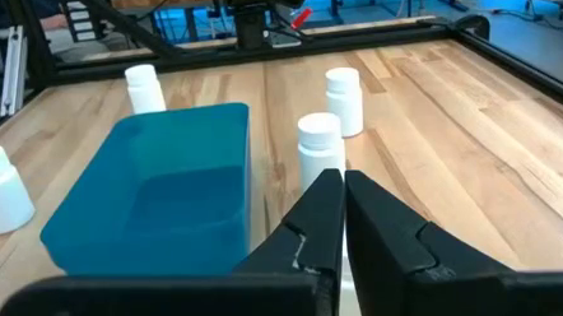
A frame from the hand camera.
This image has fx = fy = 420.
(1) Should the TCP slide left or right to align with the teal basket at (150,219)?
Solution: left
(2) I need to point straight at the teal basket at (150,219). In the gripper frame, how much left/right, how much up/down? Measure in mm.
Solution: Go 150 mm left and 150 mm down.
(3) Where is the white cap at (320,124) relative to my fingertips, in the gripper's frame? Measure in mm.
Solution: Shift 3 mm left, 69 mm down and 229 mm forward.
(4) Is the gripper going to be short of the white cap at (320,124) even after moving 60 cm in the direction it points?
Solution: No.
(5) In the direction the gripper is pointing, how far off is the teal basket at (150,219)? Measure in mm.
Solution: 209 mm in the pointing direction.
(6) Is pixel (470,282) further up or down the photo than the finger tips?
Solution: In the photo, pixel (470,282) appears further down.
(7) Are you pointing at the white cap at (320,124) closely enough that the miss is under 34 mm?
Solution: No.
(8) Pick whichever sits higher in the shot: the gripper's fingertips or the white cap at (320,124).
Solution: In the shot, the white cap at (320,124) appears higher than the gripper's fingertips.
